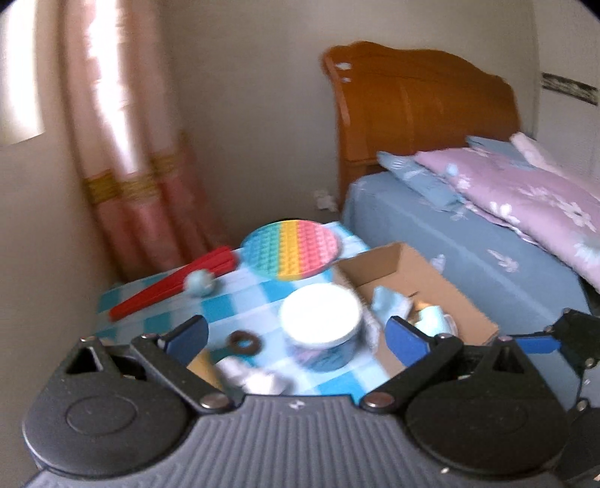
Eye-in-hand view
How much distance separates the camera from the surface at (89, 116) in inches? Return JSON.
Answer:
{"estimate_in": 16.5}
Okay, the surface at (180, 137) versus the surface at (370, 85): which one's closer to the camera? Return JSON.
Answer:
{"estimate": "surface at (180, 137)"}
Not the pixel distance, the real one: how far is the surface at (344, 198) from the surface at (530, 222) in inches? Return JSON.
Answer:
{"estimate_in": 32.8}
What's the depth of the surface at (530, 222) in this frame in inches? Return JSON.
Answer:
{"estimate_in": 24.9}
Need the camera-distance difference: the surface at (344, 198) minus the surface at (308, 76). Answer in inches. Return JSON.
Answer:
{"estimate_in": 9.6}
